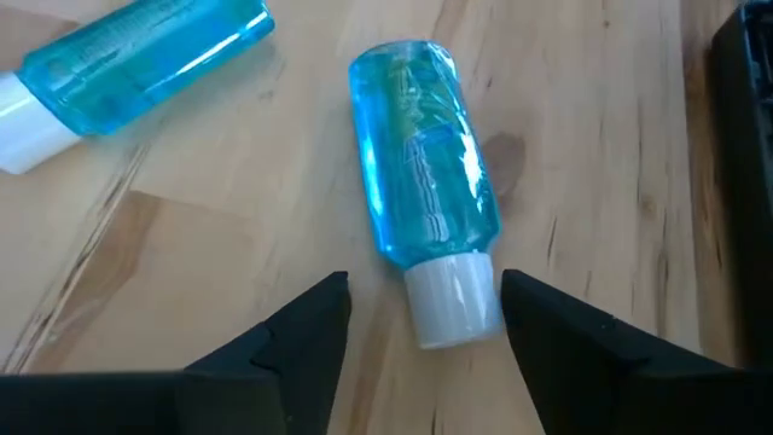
Question: To crop the blue bottle at (428, 185) out of the photo while keeping the white cap at (452, 295), which edge should you trim from: top or bottom?
Answer: top

Question: If the picture were mirrored top-to-bottom, would the blue bottle at (428, 185) then sit nearer the bottom edge than the white cap at (452, 295)?
Answer: yes

